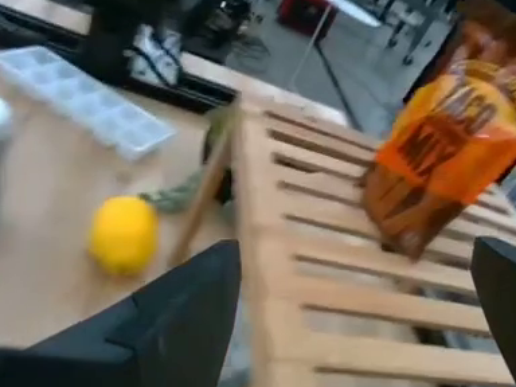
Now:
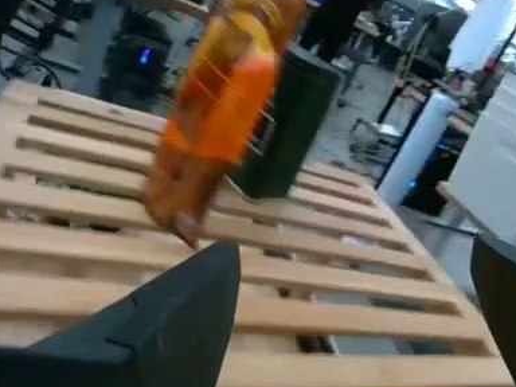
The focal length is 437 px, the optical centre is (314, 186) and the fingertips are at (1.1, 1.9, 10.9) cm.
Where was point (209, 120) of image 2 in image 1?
[445, 166]
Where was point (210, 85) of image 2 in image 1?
[449, 140]
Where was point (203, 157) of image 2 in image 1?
[439, 195]
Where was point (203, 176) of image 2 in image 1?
[438, 209]
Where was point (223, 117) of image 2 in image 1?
[462, 168]
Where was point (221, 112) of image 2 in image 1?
[459, 163]
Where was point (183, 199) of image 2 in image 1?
[415, 222]
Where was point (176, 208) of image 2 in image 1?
[406, 228]
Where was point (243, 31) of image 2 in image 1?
[484, 100]
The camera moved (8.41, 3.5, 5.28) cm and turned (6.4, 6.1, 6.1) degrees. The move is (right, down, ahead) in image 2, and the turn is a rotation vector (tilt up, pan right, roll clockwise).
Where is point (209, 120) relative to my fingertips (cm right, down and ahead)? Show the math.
In image 1: (445, 166)
Lens distortion: small
With the camera's turn undone = (445, 166) rotated by (-6.4, -6.1, -6.1) degrees = (395, 204)
Disparity in x = 395 - 209 = 186 px
Pixels from centre = 395 - 314 = 81 px
Depth = (focal length · move right - pixels from centre · move ahead) / disparity = (437 · 8.41 - 81 · 5.28) / 186 = (3675.17 - 427.68) / 186 = 3247.49 / 186 = 17.5 cm
Right of the camera = (x - centre x) · depth / focal length = (209 - 314) · 17.5 / 437 = -4.2 cm
Down from the camera = (y - centre y) · depth / focal length = (120 - 186) · 17.5 / 437 = -2.6 cm
From the fingertips = (right, down, depth) - fingertips = (-4.2, -2.6, 17.5) - (1.1, 1.9, 10.9) = (-5.3, -4.5, 6.6) cm
Between the fingers? no
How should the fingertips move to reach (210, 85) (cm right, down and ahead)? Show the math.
In image 1: (449, 140)
Lens distortion: small
With the camera's turn undone = (449, 140) rotated by (-6.4, -6.1, -6.1) degrees = (396, 178)
Disparity in x = 396 - 210 = 186 px
Pixels from centre = 396 - 314 = 82 px
Depth = (focal length · move right - pixels from centre · move ahead) / disparity = (437 · 8.41 - 82 · 5.28) / 186 = (3675.17 - 432.96) / 186 = 3242.21 / 186 = 17.4 cm
Right of the camera = (x - centre x) · depth / focal length = (210 - 314) · 17.4 / 437 = -4.1 cm
Down from the camera = (y - centre y) · depth / focal length = (85 - 186) · 17.4 / 437 = -4.0 cm
From the fingertips = (right, down, depth) - fingertips = (-4.1, -4.0, 17.4) - (1.1, 1.9, 10.9) = (-5.2, -5.9, 6.5) cm
Between the fingers? no
